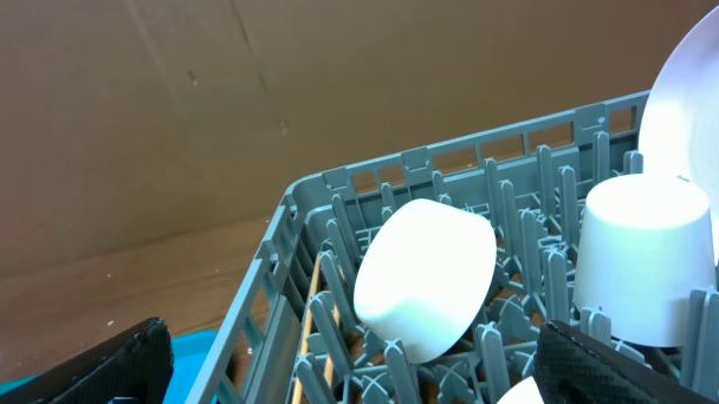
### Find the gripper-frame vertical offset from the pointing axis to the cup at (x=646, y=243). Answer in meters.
down by 0.035 m

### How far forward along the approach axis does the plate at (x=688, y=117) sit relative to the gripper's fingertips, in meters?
~0.230 m

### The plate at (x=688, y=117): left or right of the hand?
right

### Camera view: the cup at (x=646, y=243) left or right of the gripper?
right

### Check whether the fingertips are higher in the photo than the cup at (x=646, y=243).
no

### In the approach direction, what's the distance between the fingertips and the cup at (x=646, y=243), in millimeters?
~105 mm

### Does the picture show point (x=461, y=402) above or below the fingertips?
below

